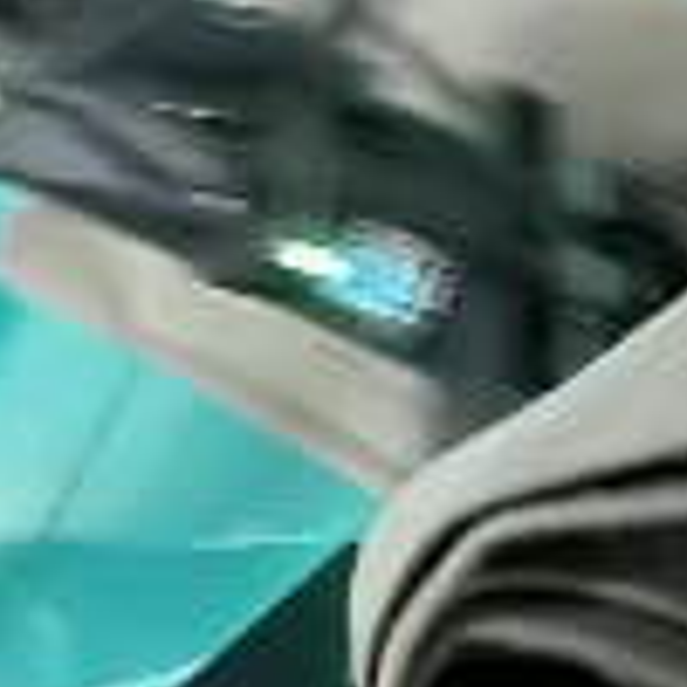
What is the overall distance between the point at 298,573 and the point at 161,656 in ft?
0.270

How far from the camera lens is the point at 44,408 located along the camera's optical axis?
661 mm

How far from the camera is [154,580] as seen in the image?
607 millimetres

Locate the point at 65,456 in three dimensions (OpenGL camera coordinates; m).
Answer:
(-0.115, -0.047, -0.648)

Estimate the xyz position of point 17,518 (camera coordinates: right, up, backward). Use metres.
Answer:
(-0.139, -0.075, -0.666)

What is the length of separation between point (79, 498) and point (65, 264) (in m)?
0.097

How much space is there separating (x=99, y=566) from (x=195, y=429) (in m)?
0.077

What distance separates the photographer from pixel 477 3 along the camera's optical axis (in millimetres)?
509

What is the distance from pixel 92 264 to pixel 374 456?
171 millimetres

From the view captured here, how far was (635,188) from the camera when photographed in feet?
1.494

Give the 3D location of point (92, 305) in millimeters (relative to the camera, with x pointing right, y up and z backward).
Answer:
(-102, 15, -640)

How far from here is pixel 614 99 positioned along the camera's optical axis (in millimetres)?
471

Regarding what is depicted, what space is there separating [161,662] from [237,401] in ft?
0.359

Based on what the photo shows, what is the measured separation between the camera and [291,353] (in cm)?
56.7

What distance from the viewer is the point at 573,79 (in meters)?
0.480

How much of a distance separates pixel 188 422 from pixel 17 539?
0.378 feet

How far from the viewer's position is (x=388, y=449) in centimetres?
53.2

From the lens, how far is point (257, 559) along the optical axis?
22.54 inches
